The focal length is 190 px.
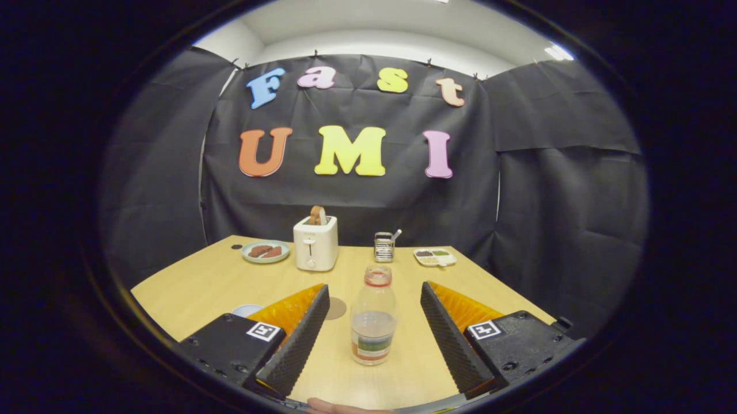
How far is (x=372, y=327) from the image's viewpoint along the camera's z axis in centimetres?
18.4

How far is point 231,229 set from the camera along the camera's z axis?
0.871 m

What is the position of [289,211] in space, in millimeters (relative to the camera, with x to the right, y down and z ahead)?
(-414, -15, 872)

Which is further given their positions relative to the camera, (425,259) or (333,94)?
(333,94)

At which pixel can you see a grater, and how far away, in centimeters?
[384,246], 66.5 centimeters

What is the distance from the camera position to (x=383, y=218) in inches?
36.30

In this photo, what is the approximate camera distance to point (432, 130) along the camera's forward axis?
0.917 m

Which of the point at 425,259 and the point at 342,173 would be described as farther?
the point at 342,173

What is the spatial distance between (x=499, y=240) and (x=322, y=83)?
60.00 inches

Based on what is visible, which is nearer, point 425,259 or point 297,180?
point 425,259

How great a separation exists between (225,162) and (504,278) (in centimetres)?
182.5

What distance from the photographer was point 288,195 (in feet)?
2.840

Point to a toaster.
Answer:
[315, 243]

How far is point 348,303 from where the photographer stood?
0.400m

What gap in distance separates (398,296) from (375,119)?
3.070 feet

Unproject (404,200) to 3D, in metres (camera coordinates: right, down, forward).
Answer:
(0.152, -0.076, 0.922)

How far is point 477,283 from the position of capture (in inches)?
18.67

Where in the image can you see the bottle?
[373, 315]

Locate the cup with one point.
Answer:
(246, 310)

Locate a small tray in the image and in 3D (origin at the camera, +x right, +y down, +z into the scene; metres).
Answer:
(435,257), at (0.232, 0.189, 0.673)

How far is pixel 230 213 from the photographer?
2.773 feet

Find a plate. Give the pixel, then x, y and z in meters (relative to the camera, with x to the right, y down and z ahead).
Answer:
[265, 252], at (-0.412, 0.168, 0.625)

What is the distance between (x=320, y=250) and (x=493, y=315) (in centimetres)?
52.4
